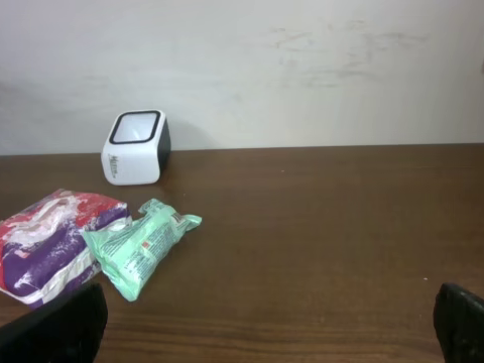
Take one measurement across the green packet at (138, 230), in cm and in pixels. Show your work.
Physical size ≈ 10.0 cm
Opposite edges: (104, 272), (162, 202)
Apparent size = √((162 − 104)² + (272 − 202)²) = 91 px
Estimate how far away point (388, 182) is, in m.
0.500
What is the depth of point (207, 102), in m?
0.606
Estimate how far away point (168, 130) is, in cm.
60.6
